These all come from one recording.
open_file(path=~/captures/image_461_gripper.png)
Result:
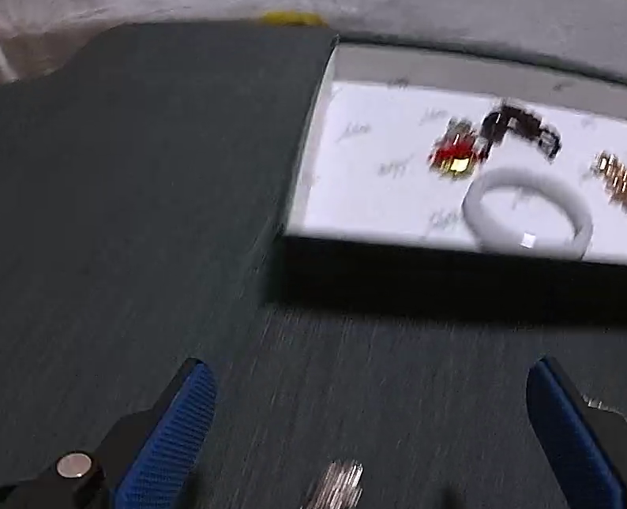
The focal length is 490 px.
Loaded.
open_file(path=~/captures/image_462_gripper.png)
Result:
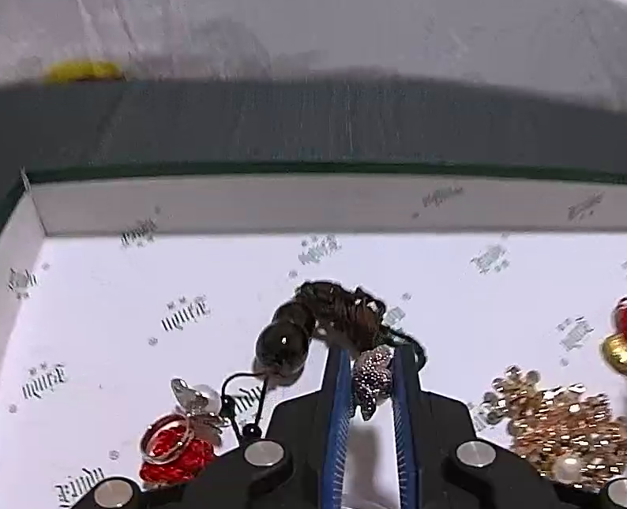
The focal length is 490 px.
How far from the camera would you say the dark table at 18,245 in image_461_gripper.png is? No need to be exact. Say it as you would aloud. two hundred twenty millimetres
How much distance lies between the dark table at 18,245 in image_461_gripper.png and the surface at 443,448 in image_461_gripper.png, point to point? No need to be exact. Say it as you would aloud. two hundred twenty millimetres
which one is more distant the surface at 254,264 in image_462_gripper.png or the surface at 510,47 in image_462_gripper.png the surface at 510,47 in image_462_gripper.png
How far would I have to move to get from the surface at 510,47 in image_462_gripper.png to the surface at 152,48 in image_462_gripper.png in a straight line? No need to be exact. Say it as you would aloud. two hundred eighty-seven millimetres
